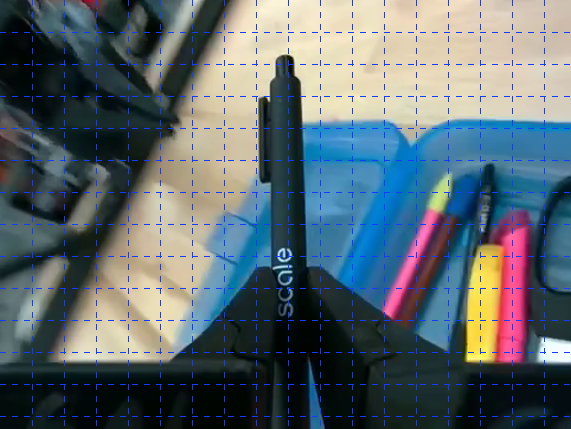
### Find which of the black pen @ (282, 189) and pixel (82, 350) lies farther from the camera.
Pixel (82, 350).

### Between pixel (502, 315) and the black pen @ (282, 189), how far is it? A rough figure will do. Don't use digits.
Thirteen centimetres.

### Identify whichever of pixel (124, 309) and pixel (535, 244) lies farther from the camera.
Pixel (124, 309).

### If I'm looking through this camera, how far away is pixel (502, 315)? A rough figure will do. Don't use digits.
Seventeen centimetres.

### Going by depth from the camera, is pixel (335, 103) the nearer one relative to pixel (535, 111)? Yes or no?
No.

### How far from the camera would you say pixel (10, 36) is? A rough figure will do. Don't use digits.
Twenty-three centimetres.

